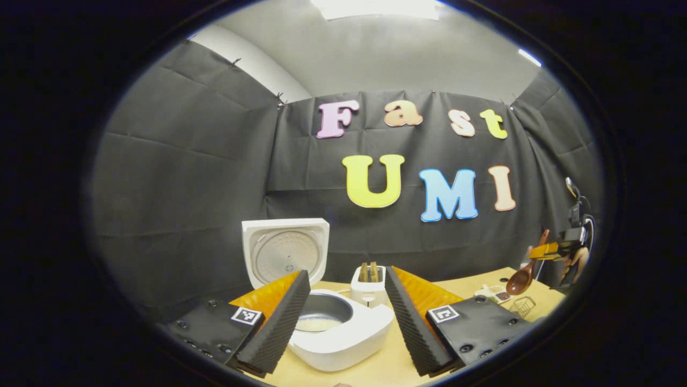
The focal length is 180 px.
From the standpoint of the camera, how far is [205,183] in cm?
64.6

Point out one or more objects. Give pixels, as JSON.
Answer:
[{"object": "open rice cooker", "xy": [344, 334]}]

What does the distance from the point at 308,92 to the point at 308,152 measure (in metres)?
2.538

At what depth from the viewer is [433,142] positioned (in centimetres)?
87.8

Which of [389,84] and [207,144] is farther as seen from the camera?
[389,84]

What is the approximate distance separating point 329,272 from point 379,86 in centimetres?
298.5

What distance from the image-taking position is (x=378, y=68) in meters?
1.847

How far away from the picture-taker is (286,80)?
80.22 inches

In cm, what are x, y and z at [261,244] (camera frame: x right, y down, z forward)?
(-20.9, 13.8, 38.0)

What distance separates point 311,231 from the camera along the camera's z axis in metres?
0.469

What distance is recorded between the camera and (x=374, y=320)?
267 millimetres

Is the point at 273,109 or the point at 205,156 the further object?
the point at 273,109

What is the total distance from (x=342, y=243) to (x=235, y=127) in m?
1.015

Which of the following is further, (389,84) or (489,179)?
(389,84)

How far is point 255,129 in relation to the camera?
98.0 cm

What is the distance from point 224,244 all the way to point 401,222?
96.5 cm

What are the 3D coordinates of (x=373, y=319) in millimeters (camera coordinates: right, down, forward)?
(63, 296, 273)

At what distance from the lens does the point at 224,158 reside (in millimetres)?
760
